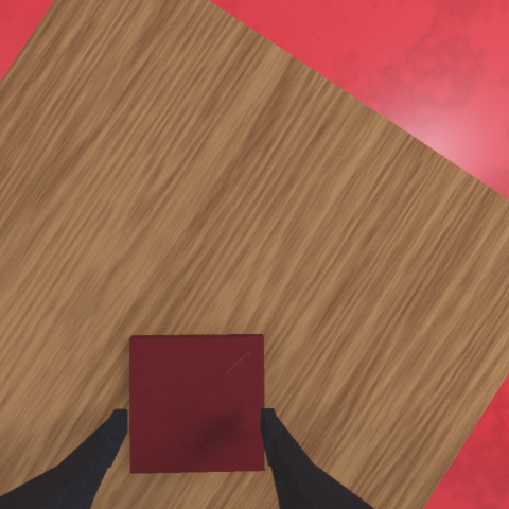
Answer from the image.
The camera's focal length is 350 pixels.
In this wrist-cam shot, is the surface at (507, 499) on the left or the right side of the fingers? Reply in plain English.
Confirmed: right.

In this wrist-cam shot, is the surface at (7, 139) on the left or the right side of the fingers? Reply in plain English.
Confirmed: left.

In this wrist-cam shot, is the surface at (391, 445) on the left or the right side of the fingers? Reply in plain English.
Confirmed: right.

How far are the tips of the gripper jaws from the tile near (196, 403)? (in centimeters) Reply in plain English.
approx 1.8 centimeters

